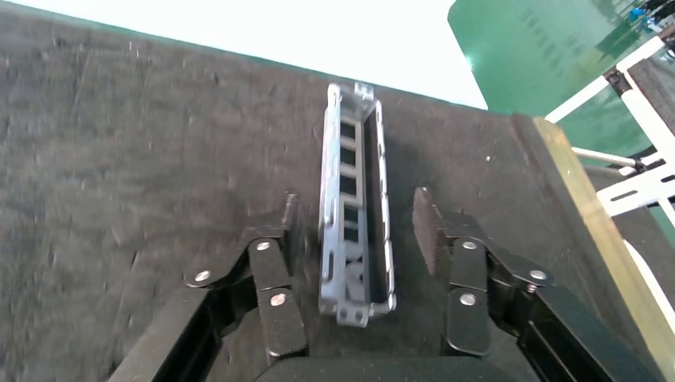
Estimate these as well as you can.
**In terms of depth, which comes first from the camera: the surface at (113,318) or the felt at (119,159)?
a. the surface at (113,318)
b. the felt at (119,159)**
a

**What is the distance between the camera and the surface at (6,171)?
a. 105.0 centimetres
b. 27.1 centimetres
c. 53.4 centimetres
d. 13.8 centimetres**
d

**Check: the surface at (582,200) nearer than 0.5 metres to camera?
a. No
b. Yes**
b

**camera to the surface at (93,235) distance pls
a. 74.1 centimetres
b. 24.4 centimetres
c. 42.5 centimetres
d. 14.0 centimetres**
d

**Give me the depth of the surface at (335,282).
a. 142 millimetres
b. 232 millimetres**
a

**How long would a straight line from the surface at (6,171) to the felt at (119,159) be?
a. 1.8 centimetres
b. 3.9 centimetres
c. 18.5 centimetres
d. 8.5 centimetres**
b

